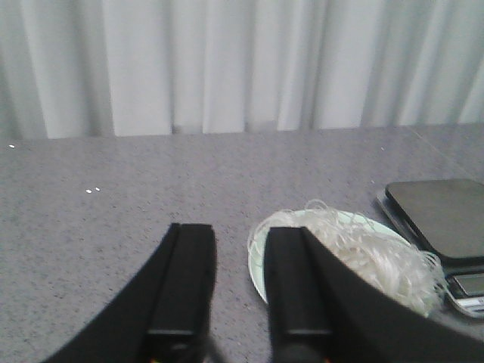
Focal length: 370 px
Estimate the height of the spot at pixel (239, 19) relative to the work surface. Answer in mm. 208
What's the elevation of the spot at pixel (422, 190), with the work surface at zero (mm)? 37
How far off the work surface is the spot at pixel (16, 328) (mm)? 0
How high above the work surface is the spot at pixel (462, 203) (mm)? 37
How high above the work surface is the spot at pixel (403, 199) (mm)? 37
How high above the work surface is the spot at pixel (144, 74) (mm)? 117
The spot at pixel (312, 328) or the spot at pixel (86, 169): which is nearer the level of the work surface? spot at pixel (86, 169)
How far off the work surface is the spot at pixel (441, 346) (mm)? 246
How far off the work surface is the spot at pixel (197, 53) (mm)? 150
